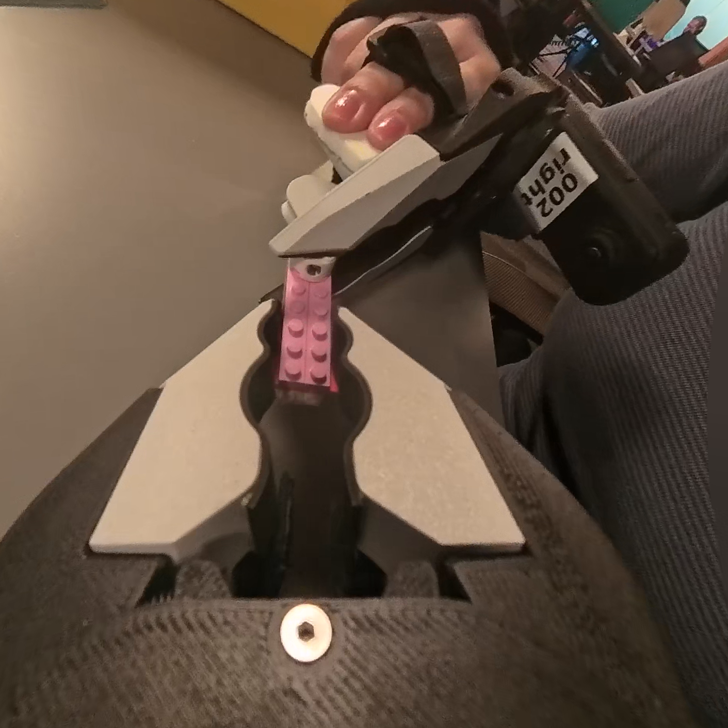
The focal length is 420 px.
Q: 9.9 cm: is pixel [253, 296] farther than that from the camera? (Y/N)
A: Y
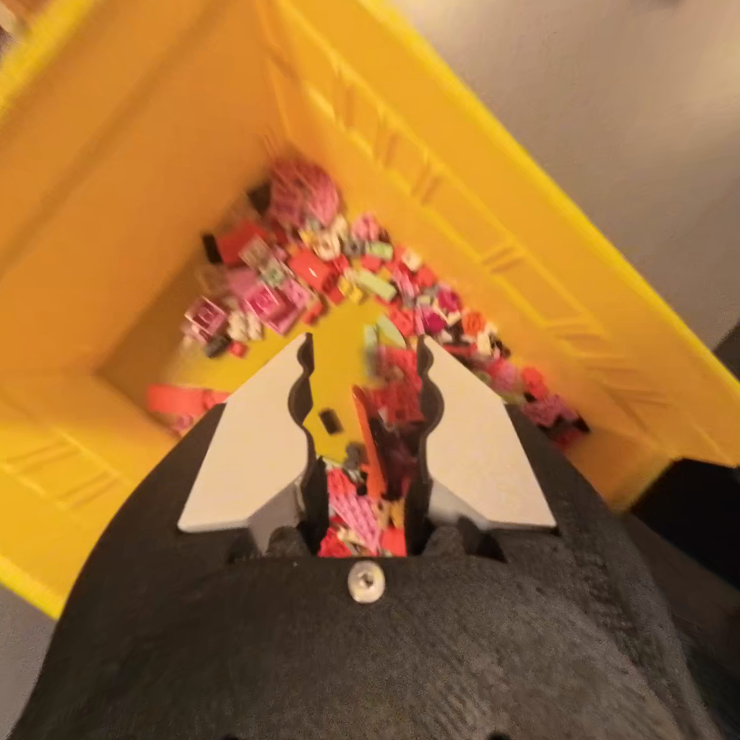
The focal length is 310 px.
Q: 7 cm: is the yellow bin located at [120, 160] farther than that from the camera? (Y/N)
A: Y
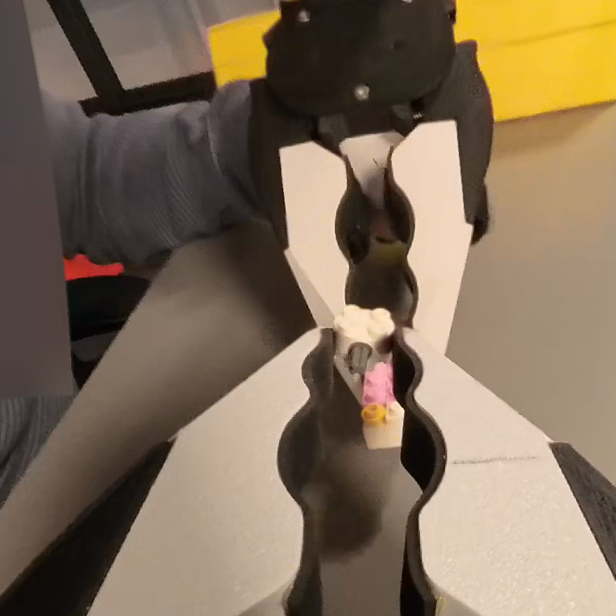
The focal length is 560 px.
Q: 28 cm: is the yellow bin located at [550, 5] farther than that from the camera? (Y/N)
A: Y
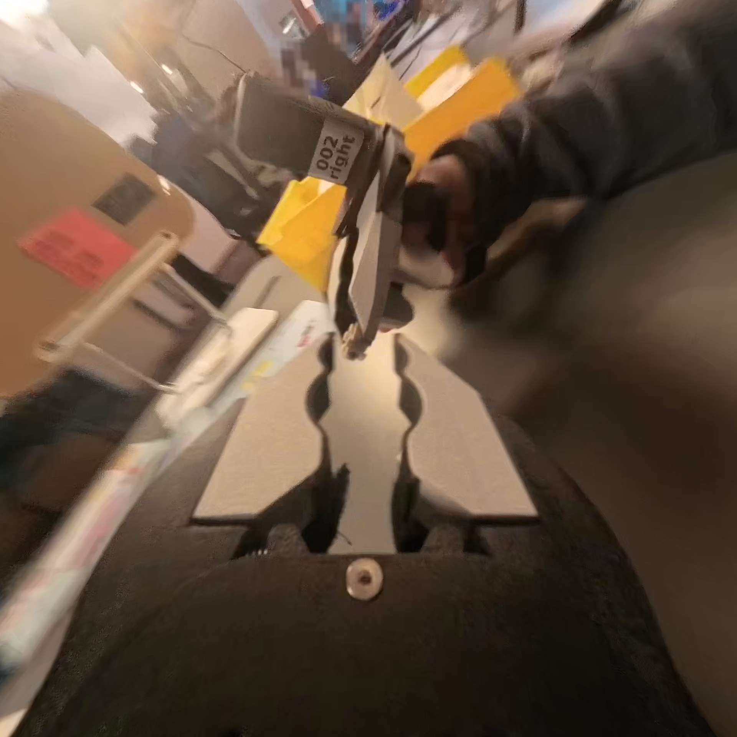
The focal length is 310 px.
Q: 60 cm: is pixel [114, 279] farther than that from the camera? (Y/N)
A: N
